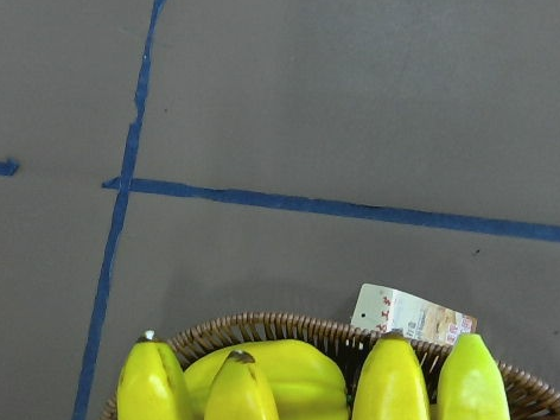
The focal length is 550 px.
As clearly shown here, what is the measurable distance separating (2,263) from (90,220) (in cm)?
7.4

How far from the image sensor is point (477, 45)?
370mm

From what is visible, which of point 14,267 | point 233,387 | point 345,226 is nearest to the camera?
point 233,387

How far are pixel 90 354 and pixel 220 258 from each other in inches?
4.38

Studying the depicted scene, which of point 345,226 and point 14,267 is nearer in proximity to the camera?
point 345,226

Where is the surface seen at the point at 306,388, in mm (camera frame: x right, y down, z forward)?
(14, 92, 283)

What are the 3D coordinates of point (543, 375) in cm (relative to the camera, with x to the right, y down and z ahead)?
(15.7, 9.9, 33.4)

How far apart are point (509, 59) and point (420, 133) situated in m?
0.076

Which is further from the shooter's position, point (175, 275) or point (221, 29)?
point (221, 29)

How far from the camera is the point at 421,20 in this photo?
1.242 ft

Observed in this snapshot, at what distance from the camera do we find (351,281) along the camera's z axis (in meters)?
0.357

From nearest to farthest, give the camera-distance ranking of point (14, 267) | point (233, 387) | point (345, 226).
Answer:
point (233, 387)
point (345, 226)
point (14, 267)

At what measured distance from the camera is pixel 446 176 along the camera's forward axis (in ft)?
1.180

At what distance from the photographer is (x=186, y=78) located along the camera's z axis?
397 mm

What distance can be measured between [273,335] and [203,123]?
0.522 feet

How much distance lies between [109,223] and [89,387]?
11.3 cm

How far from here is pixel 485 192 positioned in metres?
0.354

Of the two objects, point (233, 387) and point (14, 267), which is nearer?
point (233, 387)

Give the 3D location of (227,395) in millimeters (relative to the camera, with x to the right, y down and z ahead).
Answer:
(-25, 87, 257)

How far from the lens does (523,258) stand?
0.345m

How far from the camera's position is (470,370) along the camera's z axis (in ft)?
0.878

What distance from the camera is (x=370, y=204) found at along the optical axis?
36.3 cm
